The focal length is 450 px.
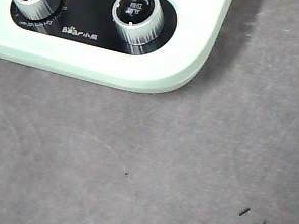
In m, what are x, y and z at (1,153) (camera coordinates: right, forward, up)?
(-0.123, 0.366, -0.035)

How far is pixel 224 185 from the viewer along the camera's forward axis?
1.083 ft

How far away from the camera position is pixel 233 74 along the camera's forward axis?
1.201ft

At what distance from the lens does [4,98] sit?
15.34 inches

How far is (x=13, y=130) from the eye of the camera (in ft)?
1.228

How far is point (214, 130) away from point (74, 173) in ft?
0.367

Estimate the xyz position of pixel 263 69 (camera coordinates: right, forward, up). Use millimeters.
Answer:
(86, 364, 32)

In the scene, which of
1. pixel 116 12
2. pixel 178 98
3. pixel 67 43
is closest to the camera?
pixel 116 12

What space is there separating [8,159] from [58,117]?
0.177 ft

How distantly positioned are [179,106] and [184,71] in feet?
0.171

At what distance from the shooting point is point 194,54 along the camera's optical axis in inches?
12.42

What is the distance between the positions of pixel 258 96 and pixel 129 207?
12.7cm

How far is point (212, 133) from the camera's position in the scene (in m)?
0.348

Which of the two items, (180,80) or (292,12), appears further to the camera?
(292,12)

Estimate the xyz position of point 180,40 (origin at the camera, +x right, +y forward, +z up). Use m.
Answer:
(0.021, 0.321, 0.049)

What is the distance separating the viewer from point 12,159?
0.363 meters

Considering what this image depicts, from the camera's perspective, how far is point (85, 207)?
1.105ft

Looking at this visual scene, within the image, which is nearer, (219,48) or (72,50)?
(72,50)

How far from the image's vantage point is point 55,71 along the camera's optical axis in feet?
1.154

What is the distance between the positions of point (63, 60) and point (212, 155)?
130 mm

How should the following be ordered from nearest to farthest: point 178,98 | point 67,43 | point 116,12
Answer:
point 116,12 → point 67,43 → point 178,98

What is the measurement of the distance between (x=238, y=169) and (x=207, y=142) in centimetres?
2.9

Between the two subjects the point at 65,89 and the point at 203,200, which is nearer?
the point at 203,200
